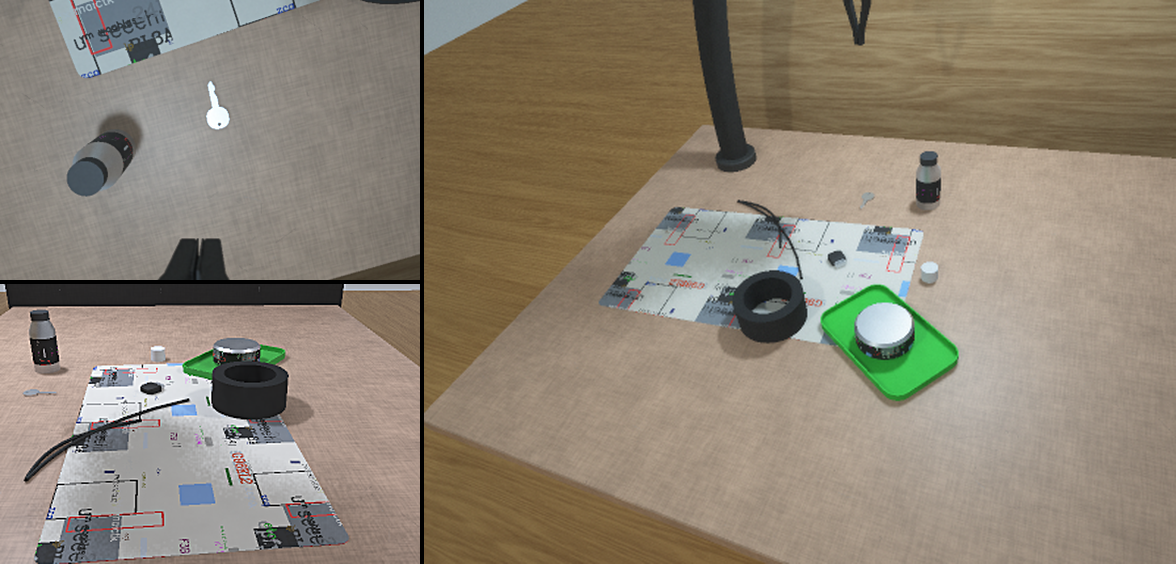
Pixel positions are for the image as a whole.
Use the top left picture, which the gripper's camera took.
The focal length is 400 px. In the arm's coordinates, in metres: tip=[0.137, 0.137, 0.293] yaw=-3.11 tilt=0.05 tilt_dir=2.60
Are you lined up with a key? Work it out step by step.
Key: pixel (216, 111)
Going straight down, the gripper lands at: (210, 114)
Error right in the image ≈ 0.006 m
Error up in the image ≈ 0.004 m
Image right, in the arm's axes = (cos(yaw), sin(yaw)) = (cos(-3.11), sin(-3.11)) = (-1.000, -0.032)
Image up, in the arm's axes = (-sin(yaw), cos(yaw)) = (0.032, -1.000)
Move = error right · image right + error up · image up = 0.006 · (-1.000, -0.032) + 0.004 · (0.032, -1.000) = (-0.006, -0.004) m
New position = tip + move = (0.137, 0.137) + (-0.006, -0.004) = (0.131, 0.133) m
Length of the move = √((-0.006)² + (-0.004)²) = 0.007 m
Lined up (within 0.02 m)? 0.007 < 0.02, so yes
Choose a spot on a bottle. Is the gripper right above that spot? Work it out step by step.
Bottle: pixel (101, 163)
Going straight down, the gripper lands at: (210, 114)
Error right in the image ≈ -0.091 m
Error up in the image ≈ -0.026 m
Image right, in the arm's axes = (cos(yaw), sin(yaw)) = (cos(-3.11), sin(-3.11)) = (-1.000, -0.032)
Image up, in the arm's axes = (-sin(yaw), cos(yaw)) = (0.032, -1.000)
Move = error right · image right + error up · image up = -0.091 · (-1.000, -0.032) + (-0.026) · (0.032, -1.000) = (0.090, 0.029) m
New position = tip + move = (0.137, 0.137) + (0.090, 0.029) = (0.227, 0.166) m
Length of the move = √(0.090² + 0.029²) = 0.095 m
Lined up (within 0.02 m)? 0.095 ≥ 0.02, so no
